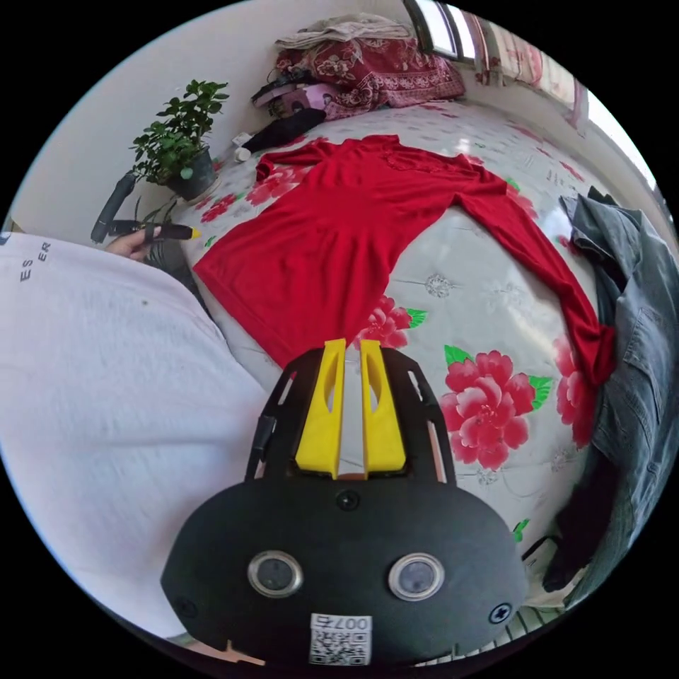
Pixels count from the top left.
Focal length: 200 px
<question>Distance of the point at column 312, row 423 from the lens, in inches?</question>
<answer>About 2.8 in.</answer>
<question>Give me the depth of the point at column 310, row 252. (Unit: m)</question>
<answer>About 0.299 m.</answer>
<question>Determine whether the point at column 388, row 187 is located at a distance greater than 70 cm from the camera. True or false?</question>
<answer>False.</answer>
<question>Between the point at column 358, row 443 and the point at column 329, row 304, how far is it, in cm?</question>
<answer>About 17.9 cm.</answer>
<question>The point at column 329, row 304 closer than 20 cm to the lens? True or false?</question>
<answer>False.</answer>
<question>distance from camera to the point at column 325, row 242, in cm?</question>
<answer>About 29.8 cm.</answer>
